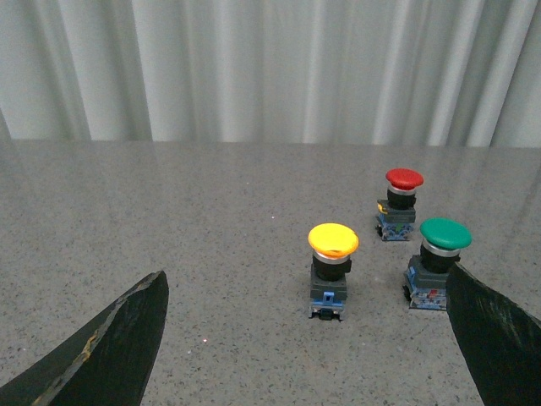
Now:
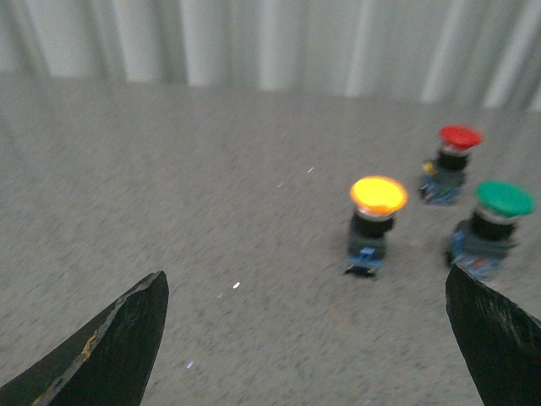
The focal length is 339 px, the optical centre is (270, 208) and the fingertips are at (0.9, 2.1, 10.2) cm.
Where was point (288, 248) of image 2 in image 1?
[256, 296]
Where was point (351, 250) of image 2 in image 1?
[313, 294]
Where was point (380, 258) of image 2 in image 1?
[343, 299]
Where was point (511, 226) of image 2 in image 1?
[458, 257]
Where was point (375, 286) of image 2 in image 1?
[341, 326]
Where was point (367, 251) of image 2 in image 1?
[329, 294]
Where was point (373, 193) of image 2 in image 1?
[328, 238]
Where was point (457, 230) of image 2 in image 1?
[411, 265]
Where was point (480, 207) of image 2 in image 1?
[427, 242]
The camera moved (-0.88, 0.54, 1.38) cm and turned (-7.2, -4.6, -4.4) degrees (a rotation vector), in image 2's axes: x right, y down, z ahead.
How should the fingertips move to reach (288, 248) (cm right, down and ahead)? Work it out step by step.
Match in image 1: (256, 296)
Lens distortion: small
Without the rotation = (256, 296) rotated by (7.2, 4.6, 4.4) degrees = (278, 251)
Disparity in x = 278 − 288 = -10 px
Pixels from centre = 278 − 270 = 8 px
Depth = (focal length × move right − pixels from centre × move ahead) / disparity = (339 × (-0.88) − 8 × 1.38) / (-10) = (-298.32 − 11.04) / (-10) = -309.36 / (-10) = 30.9 cm
Right of the camera = (x − centre x) × depth / focal length = (288 − 270) × 30.9 / 339 = 1.6 cm
Down from the camera = (y − centre y) × depth / focal length = (248 − 208) × 30.9 / 339 = 3.6 cm
Offset = (right, down, depth) − fingertips = (1.6, 3.6, 30.9) − (0.9, 2.1, 10.2) = (0.7, 1.5, 20.7) cm
Would the fingertips close on that exact spot? no
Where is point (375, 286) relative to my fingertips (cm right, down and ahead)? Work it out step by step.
Match in image 1: (341, 326)
Lens distortion: small
Without the rotation = (341, 326) rotated by (7.2, 4.6, 4.4) degrees = (359, 288)
Disparity in x = 359 − 375 = -16 px
Pixels from centre = 359 − 270 = 89 px
Depth = (focal length × move right − pixels from centre × move ahead) / disparity = (339 × (-0.88) − 89 × 1.38) / (-16) = (-298.32 − 122.82) / (-16) = -421.14 / (-16) = 26.3 cm
Right of the camera = (x − centre x) × depth / focal length = (375 − 270) × 26.3 / 339 = 8.1 cm
Down from the camera = (y − centre y) × depth / focal length = (286 − 208) × 26.3 / 339 = 6.1 cm
Offset = (right, down, depth) − fingertips = (8.1, 6.1, 26.3) − (0.9, 2.1, 10.2) = (7.2, 4.0, 16.1) cm
Would the fingertips close on that exact spot? no
